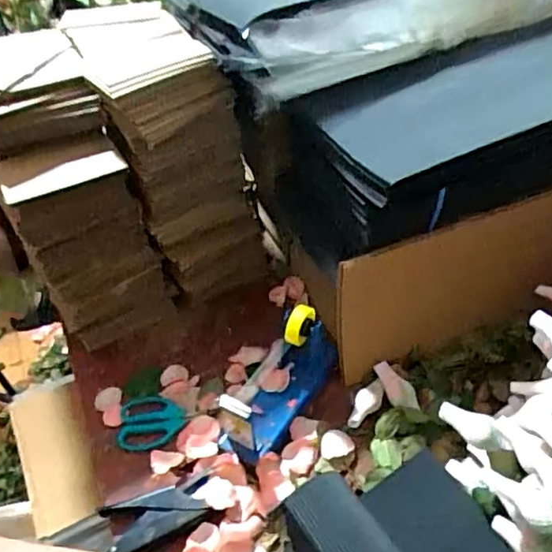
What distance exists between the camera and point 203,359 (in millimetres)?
863

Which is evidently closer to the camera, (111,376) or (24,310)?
(111,376)

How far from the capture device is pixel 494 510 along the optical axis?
22.42 inches

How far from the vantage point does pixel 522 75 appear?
72.5 cm

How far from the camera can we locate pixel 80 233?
2.519 ft

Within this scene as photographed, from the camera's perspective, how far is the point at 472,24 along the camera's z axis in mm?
812

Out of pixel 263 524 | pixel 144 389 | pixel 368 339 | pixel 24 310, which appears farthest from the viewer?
pixel 24 310

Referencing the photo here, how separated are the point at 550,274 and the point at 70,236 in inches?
25.44

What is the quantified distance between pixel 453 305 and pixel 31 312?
5.244ft

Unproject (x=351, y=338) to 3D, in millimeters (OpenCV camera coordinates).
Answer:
(98, 81, 754)

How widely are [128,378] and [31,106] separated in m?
0.382

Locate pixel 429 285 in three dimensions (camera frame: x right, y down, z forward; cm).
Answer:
(20.3, 1.3, 76.5)

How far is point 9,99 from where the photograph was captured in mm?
713

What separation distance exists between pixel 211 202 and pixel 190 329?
0.628 feet

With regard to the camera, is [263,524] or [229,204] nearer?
[263,524]

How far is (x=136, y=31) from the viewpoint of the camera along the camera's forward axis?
823 millimetres

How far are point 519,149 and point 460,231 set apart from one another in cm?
12.6

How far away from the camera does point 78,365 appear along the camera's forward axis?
90.9 centimetres

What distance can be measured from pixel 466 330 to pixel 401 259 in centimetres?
18.0

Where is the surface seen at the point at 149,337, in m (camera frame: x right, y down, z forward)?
(-0.183, 0.090, 0.868)

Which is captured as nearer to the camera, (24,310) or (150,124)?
(150,124)

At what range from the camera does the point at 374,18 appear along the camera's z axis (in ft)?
2.313

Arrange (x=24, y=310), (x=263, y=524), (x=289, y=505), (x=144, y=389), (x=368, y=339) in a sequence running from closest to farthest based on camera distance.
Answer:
(x=289, y=505)
(x=263, y=524)
(x=368, y=339)
(x=144, y=389)
(x=24, y=310)
